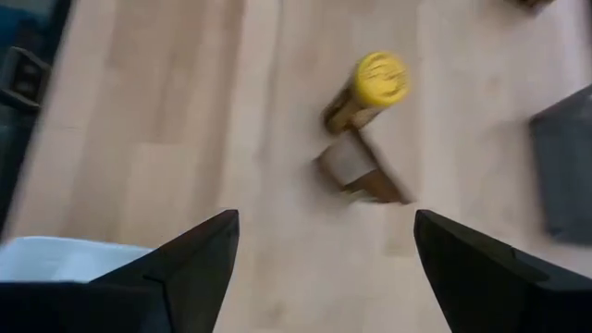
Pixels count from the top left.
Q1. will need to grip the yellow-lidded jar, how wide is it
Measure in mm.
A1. Close to 42 mm.

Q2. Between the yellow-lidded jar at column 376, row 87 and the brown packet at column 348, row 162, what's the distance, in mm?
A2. 68 mm

